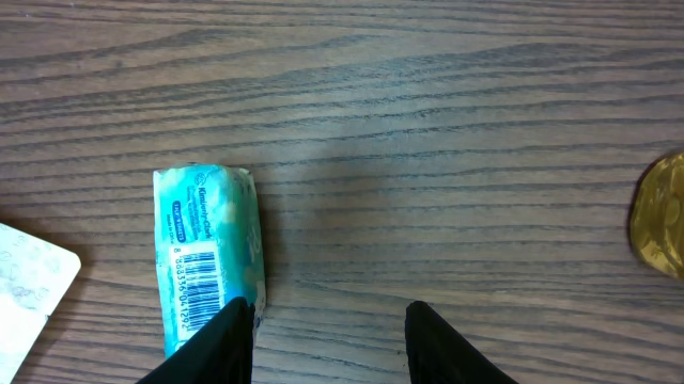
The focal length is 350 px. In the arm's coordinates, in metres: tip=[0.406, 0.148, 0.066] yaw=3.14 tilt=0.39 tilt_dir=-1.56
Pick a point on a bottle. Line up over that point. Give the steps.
Bottle: pixel (656, 223)
Going straight down, the gripper lands at: (340, 257)
Error right in the image ≈ 0.138 m
Error up in the image ≈ 0.019 m
Image right, in the arm's axes = (cos(yaw), sin(yaw)) = (cos(3.14), sin(3.14)) = (-1.000, 0.002)
Image up, in the arm's axes = (-sin(yaw), cos(yaw)) = (-0.002, -1.000)
Move = error right × image right + error up × image up = 0.138 × (-1.000, 0.002) + 0.019 × (-0.002, -1.000) = (-0.138, -0.019) m
Target = tip + move = (0.406, 0.148) + (-0.138, -0.019) = (0.268, 0.129) m
Length of the move = √((-0.138)² + (-0.019)²) = 0.139 m
Lined up before moving (within 0.02 m)? 0.139 ≥ 0.02, so no
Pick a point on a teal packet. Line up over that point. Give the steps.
Teal packet: pixel (207, 229)
Going straight down, the gripper lands at: (340, 257)
Error right in the image ≈ -0.045 m
Error up in the image ≈ 0.020 m
Image right, in the arm's axes = (cos(yaw), sin(yaw)) = (cos(3.14), sin(3.14)) = (-1.000, 0.002)
Image up, in the arm's axes = (-sin(yaw), cos(yaw)) = (-0.002, -1.000)
Move = error right × image right + error up × image up = -0.045 × (-1.000, 0.002) + 0.020 × (-0.002, -1.000) = (0.045, -0.020) m
Target = tip + move = (0.406, 0.148) + (0.045, -0.020) = (0.451, 0.128) m
Length of the move = √(0.045² + (-0.020)²) = 0.049 m
Lined up before moving (within 0.02 m)? 0.049 ≥ 0.02, so no
